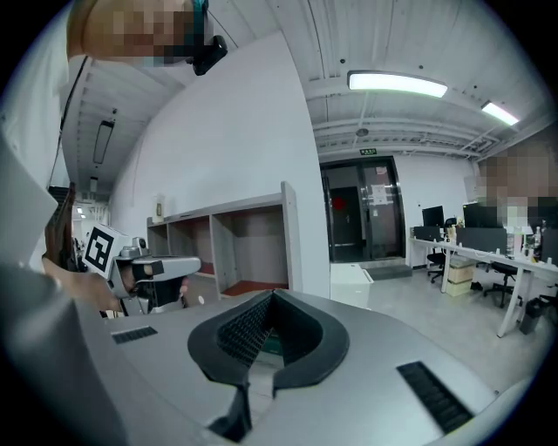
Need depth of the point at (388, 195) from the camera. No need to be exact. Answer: 2.45 metres
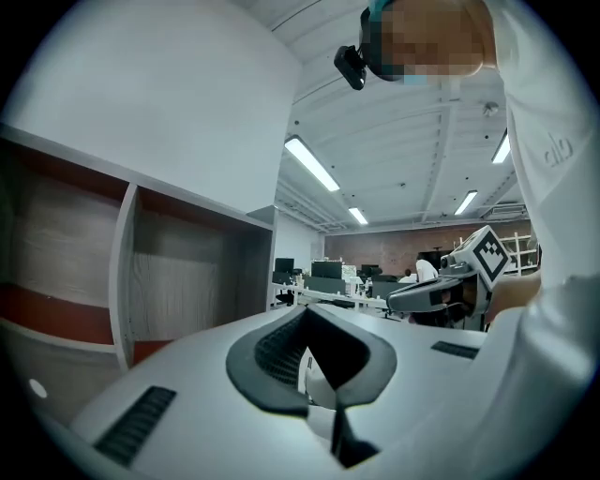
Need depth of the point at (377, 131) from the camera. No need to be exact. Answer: 1.45 metres
